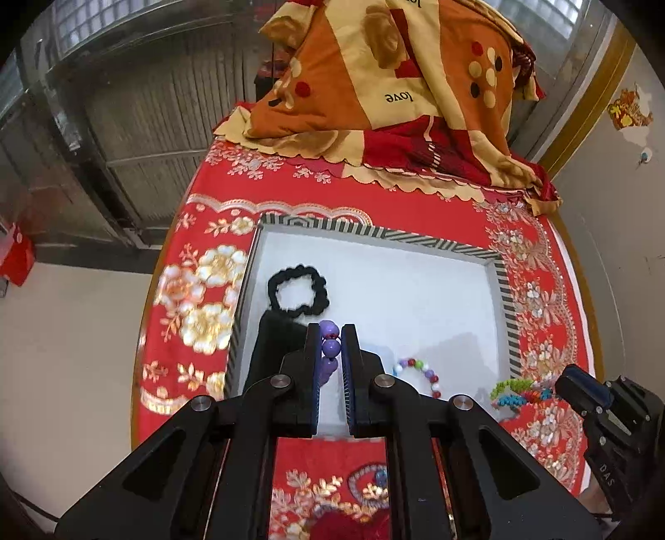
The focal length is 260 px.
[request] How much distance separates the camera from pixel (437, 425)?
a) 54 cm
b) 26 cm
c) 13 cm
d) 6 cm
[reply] d)
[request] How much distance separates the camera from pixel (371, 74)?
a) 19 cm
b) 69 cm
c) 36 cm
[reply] c)
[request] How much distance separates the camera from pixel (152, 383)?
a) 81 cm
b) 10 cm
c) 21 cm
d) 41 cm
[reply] c)
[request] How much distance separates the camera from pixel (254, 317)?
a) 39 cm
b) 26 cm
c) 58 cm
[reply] b)
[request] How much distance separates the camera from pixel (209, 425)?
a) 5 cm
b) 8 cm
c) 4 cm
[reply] a)
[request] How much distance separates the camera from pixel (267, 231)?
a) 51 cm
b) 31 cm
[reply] b)
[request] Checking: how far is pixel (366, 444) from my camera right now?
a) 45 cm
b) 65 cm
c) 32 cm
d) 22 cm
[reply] d)
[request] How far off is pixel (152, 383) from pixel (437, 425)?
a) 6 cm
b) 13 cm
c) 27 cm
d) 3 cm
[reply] c)
